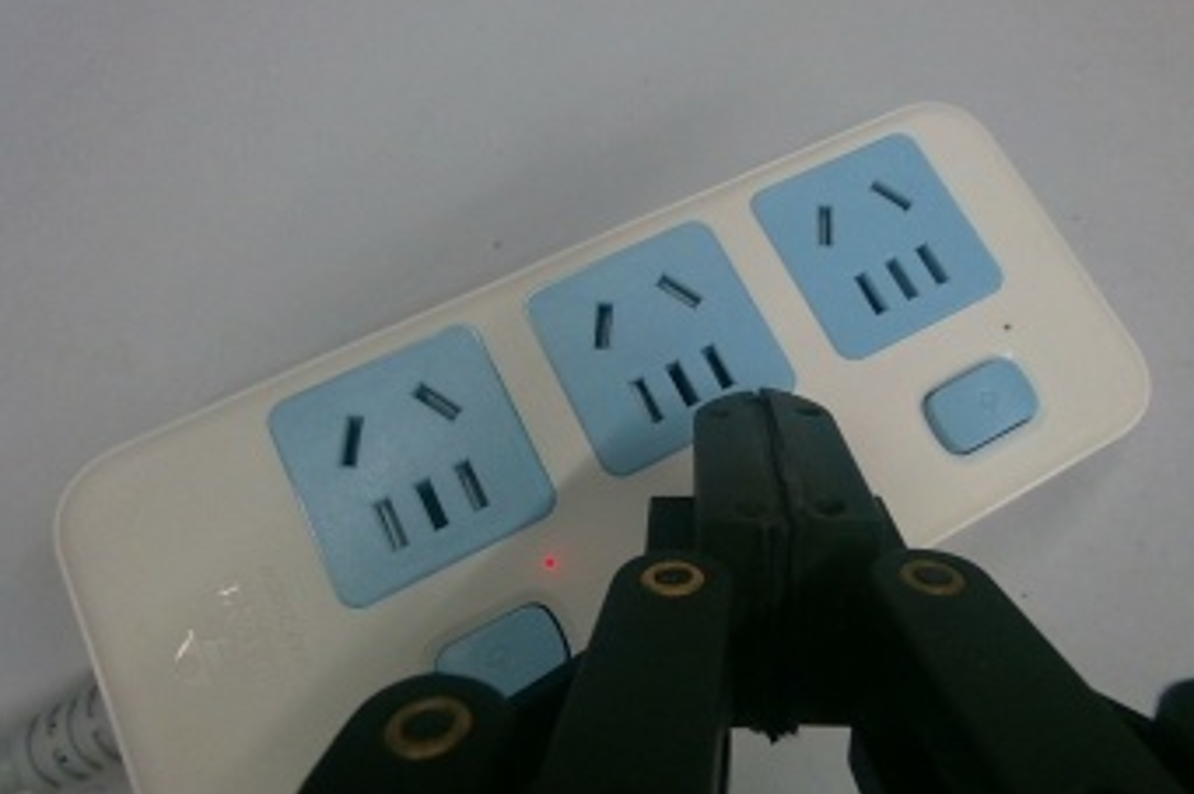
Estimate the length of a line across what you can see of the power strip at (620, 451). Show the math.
Actual size: about 16.6 cm
Edges: (98, 672), (1072, 260)
Apparent size = sqrt((1072 - 98)^2 + (672 - 260)^2) = 1058 px
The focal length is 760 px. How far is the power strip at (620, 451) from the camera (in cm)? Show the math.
Depth = focal length * actual size / apparent size = 760 * 16.6 / 1058 = 11.9 cm
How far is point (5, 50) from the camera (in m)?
0.16
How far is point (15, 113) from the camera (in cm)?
15.9
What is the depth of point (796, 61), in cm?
17.6
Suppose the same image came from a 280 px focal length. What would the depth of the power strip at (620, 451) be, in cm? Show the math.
Depth = focal length * actual size / apparent size = 280 * 16.6 / 1058 = 4.4 cm
